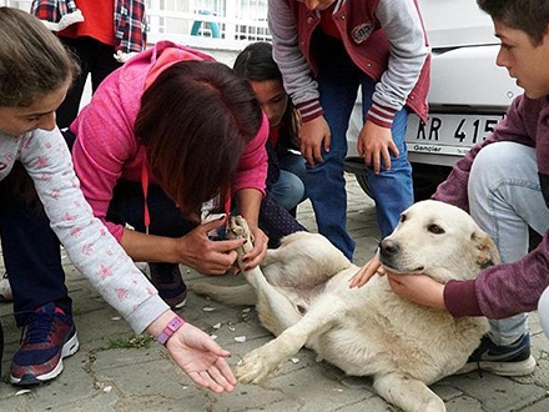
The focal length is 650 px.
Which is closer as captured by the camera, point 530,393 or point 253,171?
point 530,393

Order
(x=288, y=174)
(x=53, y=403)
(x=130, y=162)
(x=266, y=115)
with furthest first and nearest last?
(x=288, y=174), (x=266, y=115), (x=130, y=162), (x=53, y=403)

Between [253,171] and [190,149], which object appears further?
[253,171]

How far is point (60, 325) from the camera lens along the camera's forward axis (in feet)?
7.89

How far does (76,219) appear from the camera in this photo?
82.8 inches

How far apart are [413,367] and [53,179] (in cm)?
135

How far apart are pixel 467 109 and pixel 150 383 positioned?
7.01 ft

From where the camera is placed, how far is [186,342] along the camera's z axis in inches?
78.0

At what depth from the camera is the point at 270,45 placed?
11.2ft

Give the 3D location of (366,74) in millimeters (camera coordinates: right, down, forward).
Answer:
(433, -621, 3060)

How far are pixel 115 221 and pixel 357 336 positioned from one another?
1145mm

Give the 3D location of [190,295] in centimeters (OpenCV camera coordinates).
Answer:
(-40, 43, 316)

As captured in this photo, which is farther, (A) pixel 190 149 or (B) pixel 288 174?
(B) pixel 288 174

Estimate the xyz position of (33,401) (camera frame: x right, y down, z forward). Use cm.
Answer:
(-76, 61, 210)

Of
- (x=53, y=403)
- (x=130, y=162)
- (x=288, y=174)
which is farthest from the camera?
(x=288, y=174)

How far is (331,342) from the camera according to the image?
236 cm

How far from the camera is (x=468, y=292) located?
195 cm

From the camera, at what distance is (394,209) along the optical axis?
304 cm

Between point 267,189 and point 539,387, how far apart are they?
66.8 inches

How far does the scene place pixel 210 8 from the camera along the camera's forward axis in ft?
28.9

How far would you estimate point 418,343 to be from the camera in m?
2.23

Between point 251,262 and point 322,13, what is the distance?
1143 millimetres

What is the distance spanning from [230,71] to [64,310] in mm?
1087
